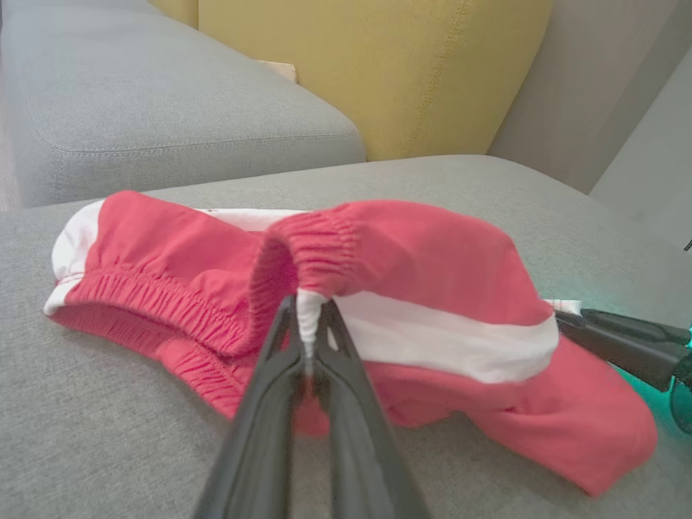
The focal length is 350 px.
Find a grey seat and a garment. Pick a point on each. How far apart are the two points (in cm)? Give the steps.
Grey seat: at (19, 420), depth ≈ 13.9 cm
Garment: at (176, 274), depth ≈ 16.8 cm
Difference in the image plane ≈ 8.2 cm
Depth difference = 16.8 - 13.9 = 2.9 cm
Distance = sqrt(difference in the image plane^2 + depth difference^2) = sqrt(8.2^2 + 2.9^2) = 8.7 cm
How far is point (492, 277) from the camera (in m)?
0.14
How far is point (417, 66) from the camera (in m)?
0.62
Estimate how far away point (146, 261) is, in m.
0.17
